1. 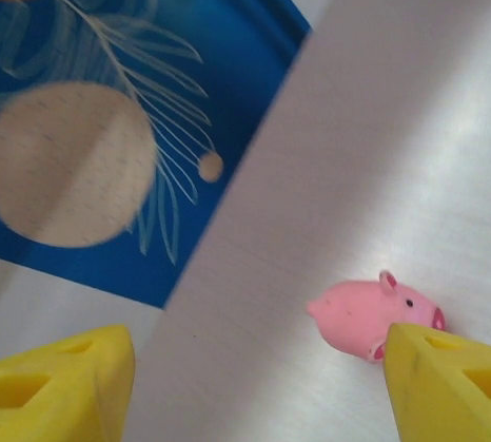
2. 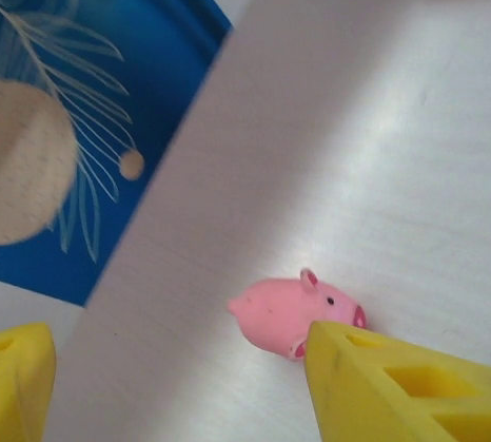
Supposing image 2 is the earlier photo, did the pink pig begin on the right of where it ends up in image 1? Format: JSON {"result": "no"}
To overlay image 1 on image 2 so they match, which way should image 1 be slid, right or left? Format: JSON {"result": "left"}
